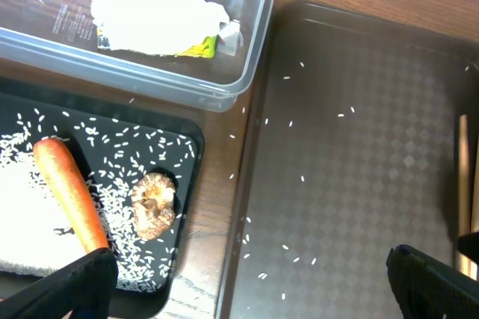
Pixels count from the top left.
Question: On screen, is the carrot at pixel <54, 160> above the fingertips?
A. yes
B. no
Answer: A. yes

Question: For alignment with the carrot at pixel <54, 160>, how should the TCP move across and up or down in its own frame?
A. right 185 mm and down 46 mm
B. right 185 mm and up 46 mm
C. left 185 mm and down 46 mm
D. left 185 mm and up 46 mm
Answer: C. left 185 mm and down 46 mm

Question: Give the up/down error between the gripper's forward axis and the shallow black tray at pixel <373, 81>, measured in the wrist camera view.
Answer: Up 6 mm

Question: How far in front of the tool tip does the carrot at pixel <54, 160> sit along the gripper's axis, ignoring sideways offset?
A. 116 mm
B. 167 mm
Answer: B. 167 mm

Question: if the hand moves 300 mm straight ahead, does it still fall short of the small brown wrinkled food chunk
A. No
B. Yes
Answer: A. No

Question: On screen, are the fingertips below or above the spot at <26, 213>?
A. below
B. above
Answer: A. below

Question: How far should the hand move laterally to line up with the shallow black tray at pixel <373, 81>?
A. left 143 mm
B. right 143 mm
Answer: B. right 143 mm

